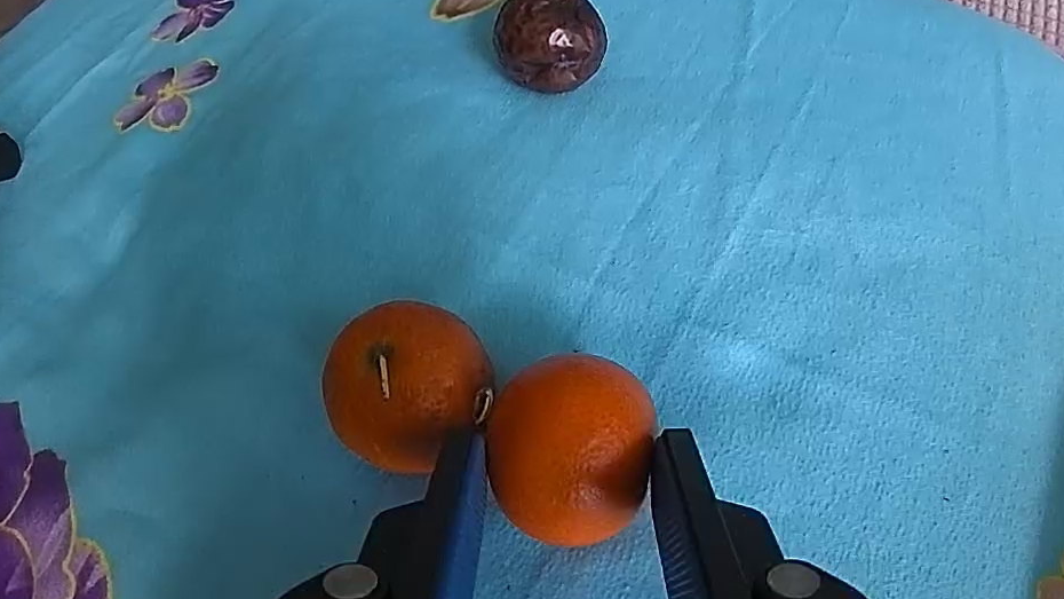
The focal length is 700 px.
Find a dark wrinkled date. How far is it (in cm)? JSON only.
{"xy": [548, 32], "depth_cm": 19.5}
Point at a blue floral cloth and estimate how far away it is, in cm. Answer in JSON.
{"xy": [954, 301], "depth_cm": 15.2}
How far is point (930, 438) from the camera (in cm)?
13.4
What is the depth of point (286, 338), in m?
0.165
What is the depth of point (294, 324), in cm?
16.8
